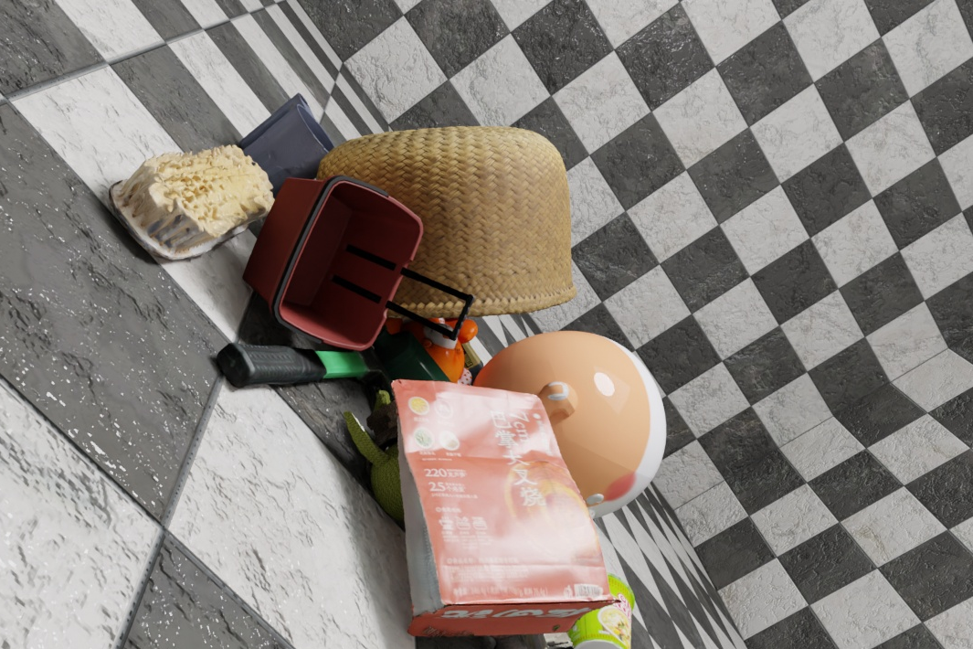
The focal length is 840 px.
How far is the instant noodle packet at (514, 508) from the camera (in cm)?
72.4
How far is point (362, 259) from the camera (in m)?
0.70
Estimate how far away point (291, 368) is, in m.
0.78
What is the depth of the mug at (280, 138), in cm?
104.3
